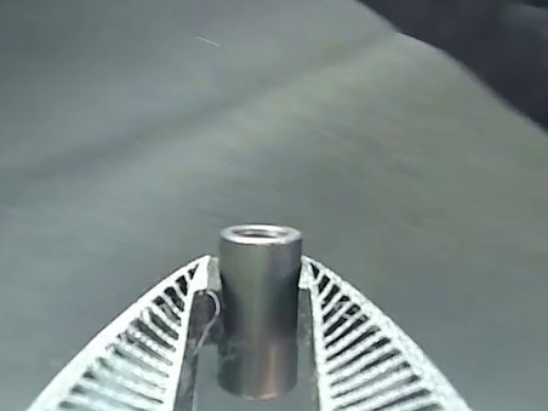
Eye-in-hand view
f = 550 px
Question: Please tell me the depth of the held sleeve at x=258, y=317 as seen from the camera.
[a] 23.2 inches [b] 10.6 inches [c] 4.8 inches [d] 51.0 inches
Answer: c

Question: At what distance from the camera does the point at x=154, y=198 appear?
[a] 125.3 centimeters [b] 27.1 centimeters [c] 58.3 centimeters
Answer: b

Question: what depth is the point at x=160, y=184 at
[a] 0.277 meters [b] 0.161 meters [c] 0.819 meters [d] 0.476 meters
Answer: a

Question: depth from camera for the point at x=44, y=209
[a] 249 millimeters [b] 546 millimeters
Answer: a

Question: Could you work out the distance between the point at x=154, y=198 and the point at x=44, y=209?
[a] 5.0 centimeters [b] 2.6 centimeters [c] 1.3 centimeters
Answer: a

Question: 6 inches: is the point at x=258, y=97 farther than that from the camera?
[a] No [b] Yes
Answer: b

